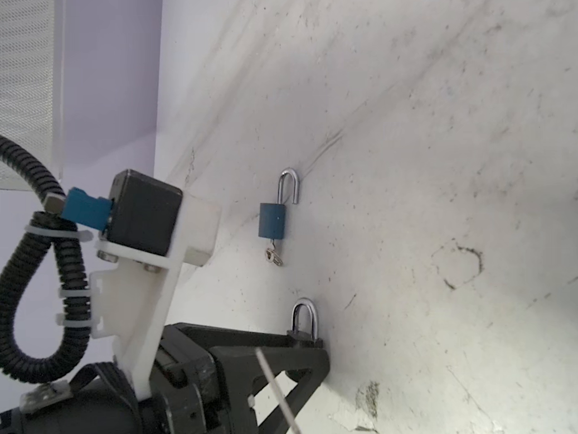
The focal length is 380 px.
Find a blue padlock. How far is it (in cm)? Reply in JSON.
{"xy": [271, 212], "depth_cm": 27.4}
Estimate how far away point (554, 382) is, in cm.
13.3
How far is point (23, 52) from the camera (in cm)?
39.8
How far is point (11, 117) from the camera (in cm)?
39.9
